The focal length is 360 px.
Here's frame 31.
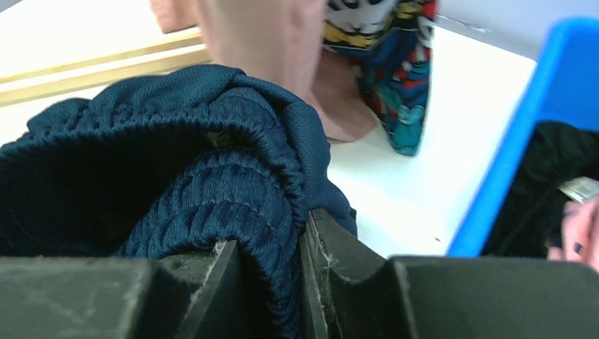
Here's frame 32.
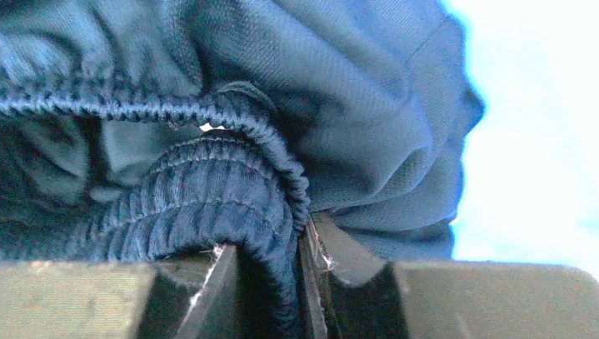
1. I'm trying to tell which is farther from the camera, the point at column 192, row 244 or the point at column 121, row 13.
the point at column 121, row 13
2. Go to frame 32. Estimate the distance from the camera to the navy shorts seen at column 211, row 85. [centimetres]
about 11.8 centimeters
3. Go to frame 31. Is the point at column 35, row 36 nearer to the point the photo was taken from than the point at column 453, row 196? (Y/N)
N
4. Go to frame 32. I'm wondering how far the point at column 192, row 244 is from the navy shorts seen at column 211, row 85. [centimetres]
about 5.6 centimeters
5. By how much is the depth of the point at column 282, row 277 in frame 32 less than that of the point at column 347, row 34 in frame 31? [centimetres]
24.7 centimeters
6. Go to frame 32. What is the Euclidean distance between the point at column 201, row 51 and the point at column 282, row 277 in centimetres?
about 7.5 centimeters
